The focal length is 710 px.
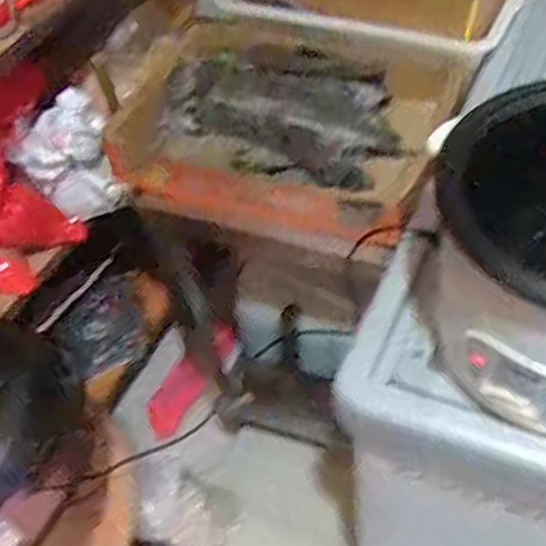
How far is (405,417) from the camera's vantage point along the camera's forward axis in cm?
73.6

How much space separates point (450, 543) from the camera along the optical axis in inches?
53.27

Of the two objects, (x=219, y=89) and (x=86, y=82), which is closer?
(x=219, y=89)

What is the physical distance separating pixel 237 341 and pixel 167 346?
0.18 meters

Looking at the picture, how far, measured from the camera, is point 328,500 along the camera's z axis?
56.05 inches

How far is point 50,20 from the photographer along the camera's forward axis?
3.637 feet

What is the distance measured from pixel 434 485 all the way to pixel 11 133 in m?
1.01

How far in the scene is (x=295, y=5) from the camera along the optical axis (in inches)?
43.48

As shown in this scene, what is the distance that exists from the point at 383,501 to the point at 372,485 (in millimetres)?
40

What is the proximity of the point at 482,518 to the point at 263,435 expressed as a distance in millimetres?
468

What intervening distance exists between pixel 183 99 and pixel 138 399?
0.76 m

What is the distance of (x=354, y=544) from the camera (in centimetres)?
139.3

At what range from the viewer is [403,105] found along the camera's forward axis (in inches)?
40.64

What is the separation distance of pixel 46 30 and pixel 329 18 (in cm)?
43.2

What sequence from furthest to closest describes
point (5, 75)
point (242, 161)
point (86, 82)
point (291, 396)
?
point (291, 396) > point (86, 82) > point (5, 75) > point (242, 161)

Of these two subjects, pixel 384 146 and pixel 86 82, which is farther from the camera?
pixel 86 82

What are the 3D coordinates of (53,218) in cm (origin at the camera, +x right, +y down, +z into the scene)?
(-37.3, -9.3, 123.0)

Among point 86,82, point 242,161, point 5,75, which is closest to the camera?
point 242,161

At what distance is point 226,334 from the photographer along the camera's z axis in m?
1.60

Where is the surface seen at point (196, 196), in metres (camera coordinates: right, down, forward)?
(-0.106, -0.107, 1.006)

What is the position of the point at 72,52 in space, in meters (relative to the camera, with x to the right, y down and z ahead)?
(-0.324, -0.357, 1.172)

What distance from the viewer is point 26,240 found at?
1223mm

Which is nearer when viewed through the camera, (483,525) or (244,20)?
(244,20)
